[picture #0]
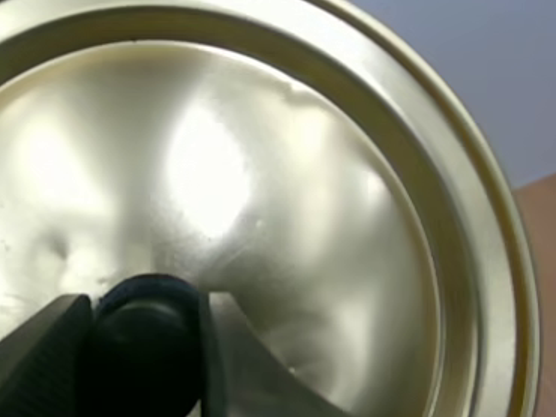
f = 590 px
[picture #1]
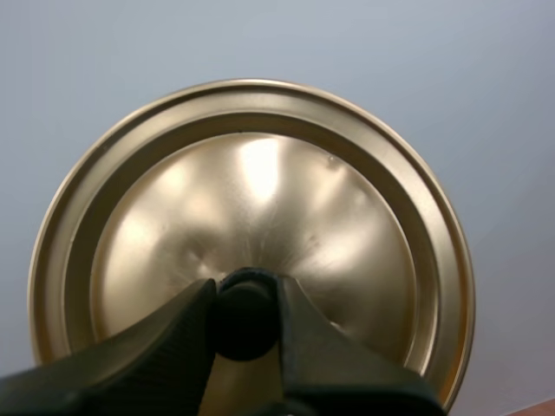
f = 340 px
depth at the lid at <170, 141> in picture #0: 161 mm
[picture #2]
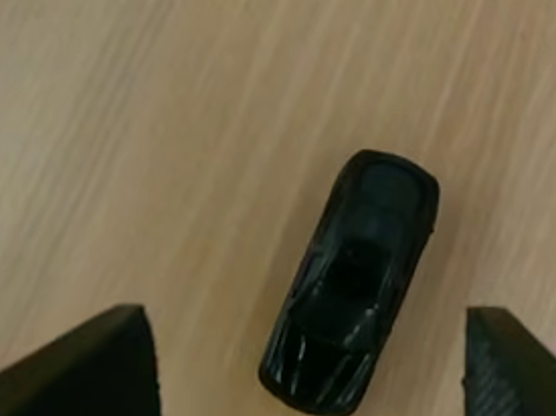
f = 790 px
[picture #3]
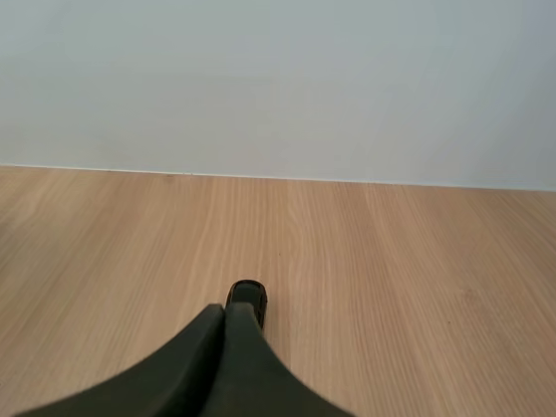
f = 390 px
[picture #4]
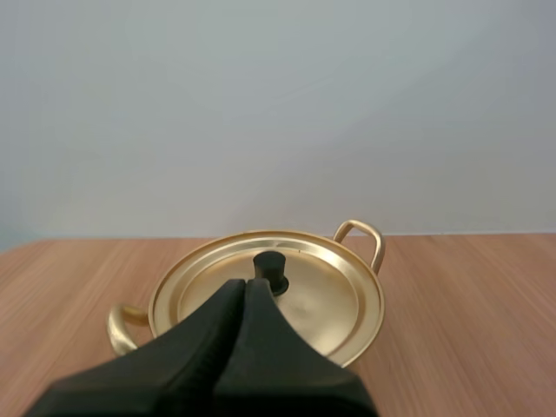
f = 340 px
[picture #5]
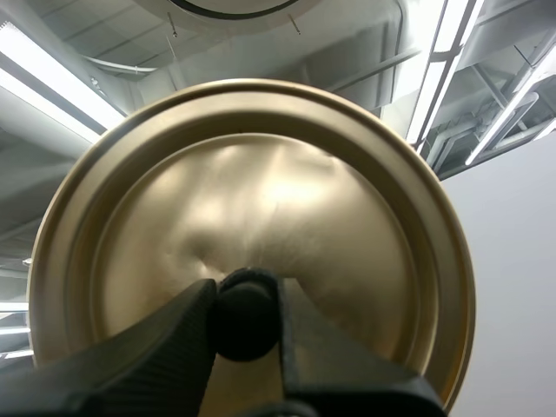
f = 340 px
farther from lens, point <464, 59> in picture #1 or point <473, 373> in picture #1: point <473, 373> in picture #1
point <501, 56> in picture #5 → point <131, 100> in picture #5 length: 3046 mm
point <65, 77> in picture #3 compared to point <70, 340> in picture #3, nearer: point <70, 340> in picture #3
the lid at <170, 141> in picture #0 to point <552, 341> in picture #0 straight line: 393 mm
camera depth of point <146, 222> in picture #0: 158 mm
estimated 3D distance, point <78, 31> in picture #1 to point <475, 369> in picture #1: 706 mm
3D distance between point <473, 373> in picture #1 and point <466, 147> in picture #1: 353 mm
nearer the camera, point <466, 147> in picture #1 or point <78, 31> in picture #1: point <78, 31> in picture #1
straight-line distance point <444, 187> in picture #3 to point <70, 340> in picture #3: 389 mm
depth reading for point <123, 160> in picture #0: 158 mm
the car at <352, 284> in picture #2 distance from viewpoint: 195 mm
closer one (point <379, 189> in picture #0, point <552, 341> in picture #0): point <379, 189> in picture #0
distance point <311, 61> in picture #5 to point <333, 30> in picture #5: 252 mm
